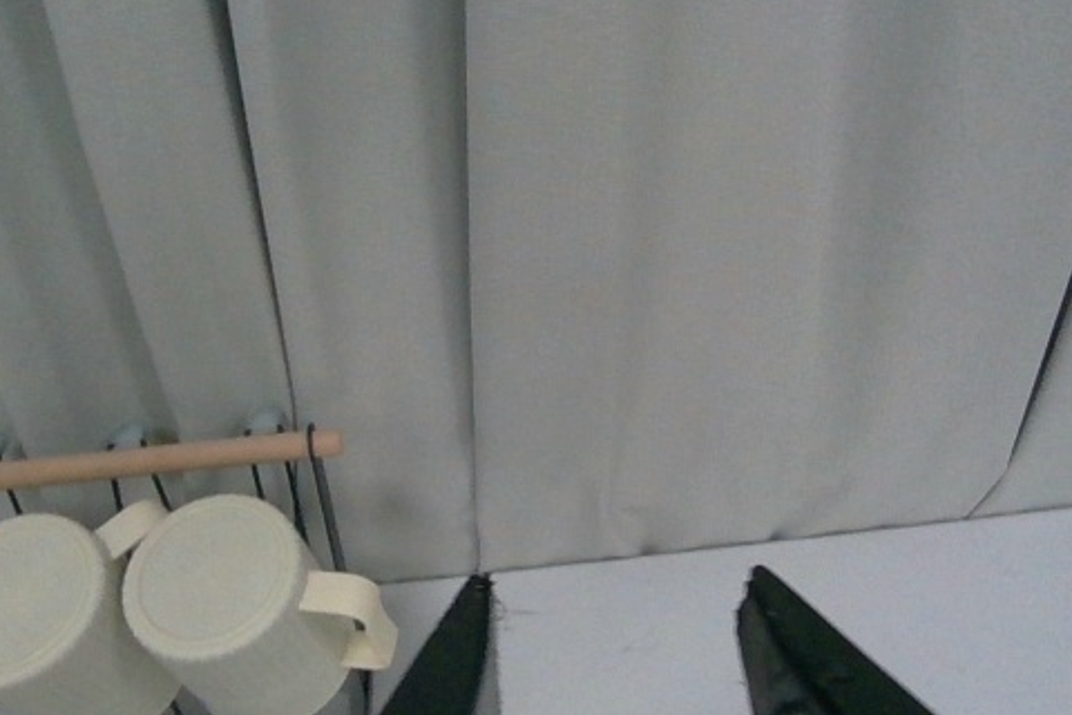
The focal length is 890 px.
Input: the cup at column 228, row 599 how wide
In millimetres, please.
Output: 72mm.
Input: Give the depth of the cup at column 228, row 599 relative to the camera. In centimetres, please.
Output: 36cm.
